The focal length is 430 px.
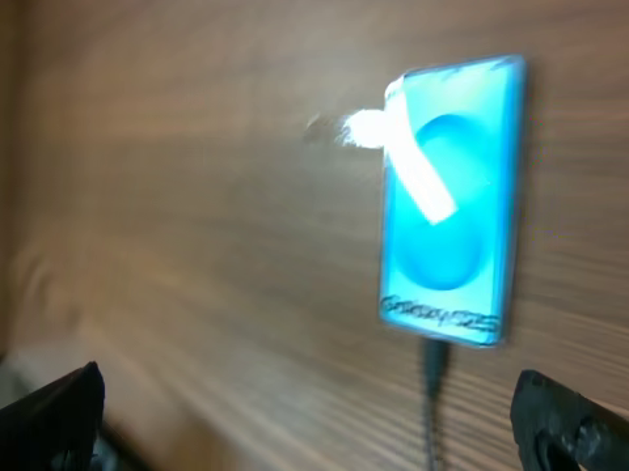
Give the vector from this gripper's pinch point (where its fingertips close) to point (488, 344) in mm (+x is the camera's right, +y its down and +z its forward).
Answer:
(90, 21, 121)

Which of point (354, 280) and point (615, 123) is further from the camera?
point (354, 280)

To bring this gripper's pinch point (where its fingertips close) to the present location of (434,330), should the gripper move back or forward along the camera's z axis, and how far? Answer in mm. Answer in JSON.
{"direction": "forward", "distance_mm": 139}

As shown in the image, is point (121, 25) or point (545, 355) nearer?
point (545, 355)

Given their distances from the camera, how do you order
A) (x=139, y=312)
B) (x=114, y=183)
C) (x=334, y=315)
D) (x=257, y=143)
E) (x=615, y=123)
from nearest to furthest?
1. (x=615, y=123)
2. (x=334, y=315)
3. (x=257, y=143)
4. (x=139, y=312)
5. (x=114, y=183)

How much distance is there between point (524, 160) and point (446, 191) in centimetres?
4.0

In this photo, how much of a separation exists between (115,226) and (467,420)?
0.42 meters

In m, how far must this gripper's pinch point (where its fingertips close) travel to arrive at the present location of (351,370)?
0.19

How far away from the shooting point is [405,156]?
0.24 metres

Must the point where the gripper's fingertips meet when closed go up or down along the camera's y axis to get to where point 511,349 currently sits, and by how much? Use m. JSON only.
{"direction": "down", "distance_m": 0.023}

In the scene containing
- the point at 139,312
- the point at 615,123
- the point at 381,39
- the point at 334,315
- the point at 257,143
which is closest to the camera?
the point at 615,123

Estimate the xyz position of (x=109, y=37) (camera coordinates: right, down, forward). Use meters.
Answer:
(-0.244, -0.236, 0.497)

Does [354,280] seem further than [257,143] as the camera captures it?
No

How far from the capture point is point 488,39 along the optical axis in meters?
0.22

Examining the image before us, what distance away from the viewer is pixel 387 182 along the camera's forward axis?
0.26 m

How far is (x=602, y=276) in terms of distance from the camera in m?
0.19

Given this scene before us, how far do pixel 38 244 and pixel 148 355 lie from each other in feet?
1.20

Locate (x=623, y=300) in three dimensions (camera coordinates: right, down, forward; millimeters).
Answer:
(134, 28, 185)

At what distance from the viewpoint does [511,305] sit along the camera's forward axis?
21.5 centimetres

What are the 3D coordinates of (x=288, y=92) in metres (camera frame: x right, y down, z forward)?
(-0.019, -0.105, 0.311)

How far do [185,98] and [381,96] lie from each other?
21.6 centimetres

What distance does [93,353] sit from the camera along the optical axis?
54.0 centimetres

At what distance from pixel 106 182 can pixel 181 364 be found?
24.4 centimetres

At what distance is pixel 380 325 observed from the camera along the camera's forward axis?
0.868 feet

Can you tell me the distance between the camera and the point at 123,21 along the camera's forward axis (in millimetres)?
472

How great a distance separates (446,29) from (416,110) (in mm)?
47

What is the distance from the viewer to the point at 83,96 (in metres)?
0.55
